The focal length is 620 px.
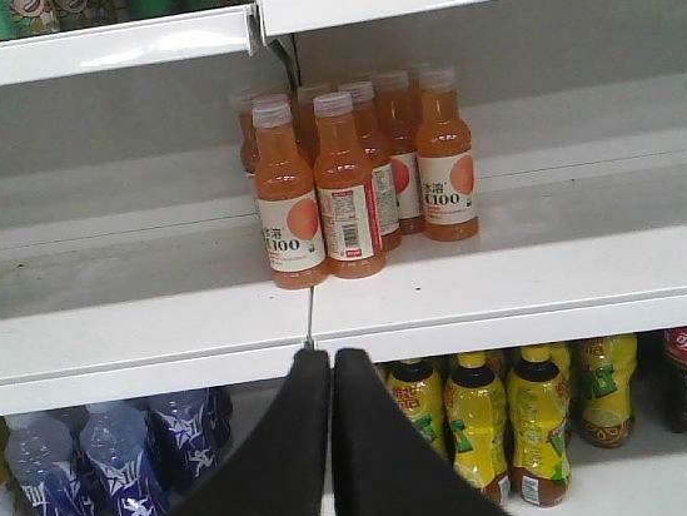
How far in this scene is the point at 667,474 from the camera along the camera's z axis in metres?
0.75

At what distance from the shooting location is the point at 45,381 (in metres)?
0.58

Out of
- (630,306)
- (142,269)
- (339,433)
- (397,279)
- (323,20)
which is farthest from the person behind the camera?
(142,269)

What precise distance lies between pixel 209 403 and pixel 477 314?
1.384ft

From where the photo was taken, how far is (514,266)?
0.65 meters

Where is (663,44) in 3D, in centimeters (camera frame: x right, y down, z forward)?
(41.5, -27.8, 81.0)

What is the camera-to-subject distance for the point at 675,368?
77.3 cm

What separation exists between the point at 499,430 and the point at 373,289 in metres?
0.22

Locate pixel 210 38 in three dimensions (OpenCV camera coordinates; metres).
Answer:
(-0.100, -0.165, 0.460)

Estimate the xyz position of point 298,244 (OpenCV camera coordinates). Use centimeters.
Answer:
(-4.8, -1.4, 65.5)

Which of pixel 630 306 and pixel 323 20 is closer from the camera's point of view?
pixel 323 20

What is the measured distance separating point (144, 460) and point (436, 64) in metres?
0.61

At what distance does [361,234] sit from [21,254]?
538mm

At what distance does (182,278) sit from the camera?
0.75m

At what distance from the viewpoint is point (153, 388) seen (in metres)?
0.58

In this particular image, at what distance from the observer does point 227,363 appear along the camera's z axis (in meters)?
0.58

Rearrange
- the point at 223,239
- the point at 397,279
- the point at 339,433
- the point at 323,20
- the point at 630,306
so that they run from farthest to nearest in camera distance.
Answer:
1. the point at 223,239
2. the point at 397,279
3. the point at 630,306
4. the point at 323,20
5. the point at 339,433

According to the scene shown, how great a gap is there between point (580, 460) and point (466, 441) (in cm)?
18.3

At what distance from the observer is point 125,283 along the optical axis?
75.5 cm

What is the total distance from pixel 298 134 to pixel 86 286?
1.100ft

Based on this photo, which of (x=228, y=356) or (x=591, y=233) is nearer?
(x=228, y=356)

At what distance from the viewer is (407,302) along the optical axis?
2.013 feet

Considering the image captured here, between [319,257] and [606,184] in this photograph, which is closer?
[319,257]
